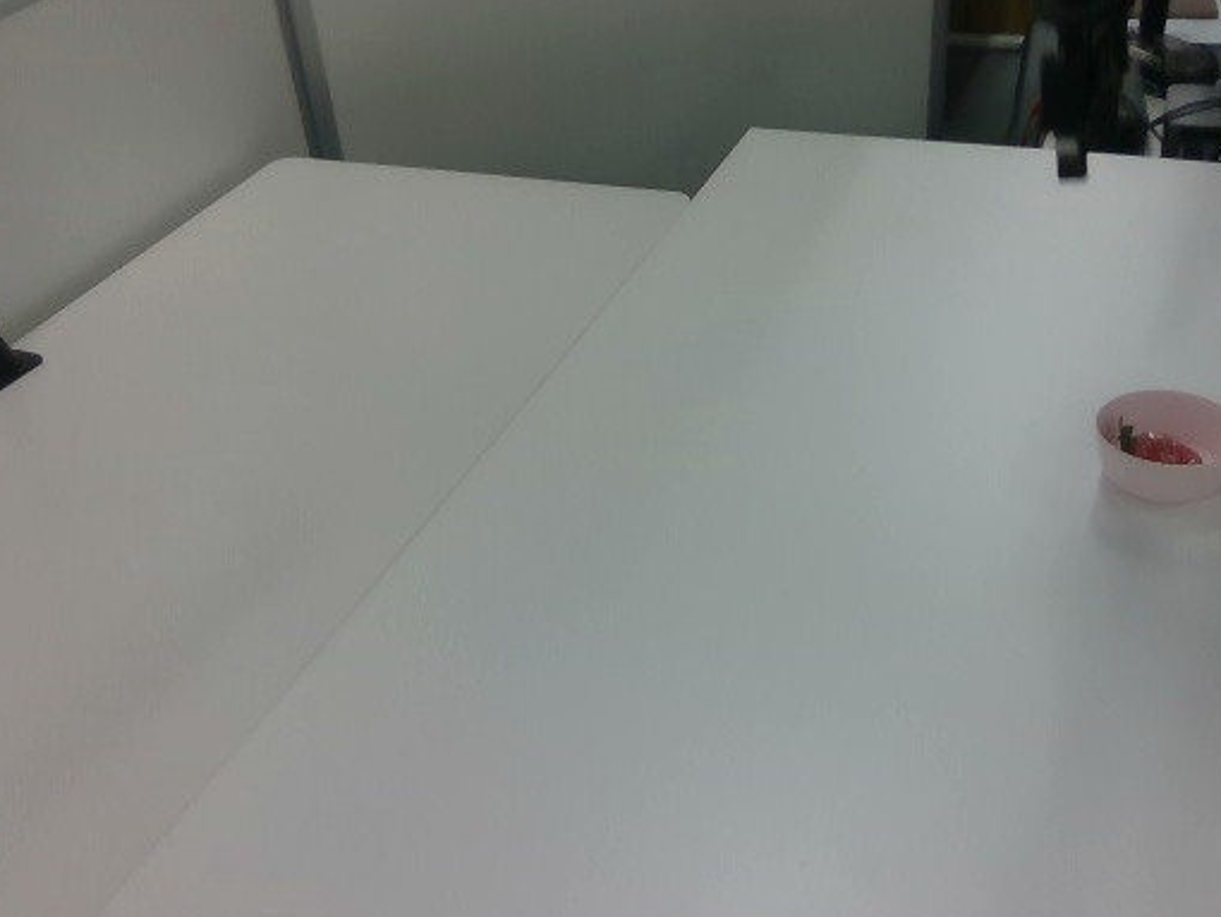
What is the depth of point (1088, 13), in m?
1.055
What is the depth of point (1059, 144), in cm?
109.6
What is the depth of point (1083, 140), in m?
1.092
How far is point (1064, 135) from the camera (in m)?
1.084
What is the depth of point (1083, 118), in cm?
108.0
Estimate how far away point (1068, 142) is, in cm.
109.2
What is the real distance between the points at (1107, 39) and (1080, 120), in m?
0.074
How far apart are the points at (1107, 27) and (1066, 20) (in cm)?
6.4
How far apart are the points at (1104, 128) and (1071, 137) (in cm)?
10.5
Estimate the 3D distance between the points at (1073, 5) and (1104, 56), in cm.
4.9
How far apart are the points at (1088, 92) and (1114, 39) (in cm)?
5.4
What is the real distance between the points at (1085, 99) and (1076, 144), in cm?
3.3
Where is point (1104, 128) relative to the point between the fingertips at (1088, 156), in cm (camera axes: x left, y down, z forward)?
-2.1, -3.0, 2.5
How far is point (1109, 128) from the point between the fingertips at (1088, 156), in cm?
4.4
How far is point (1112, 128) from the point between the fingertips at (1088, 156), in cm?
4.5
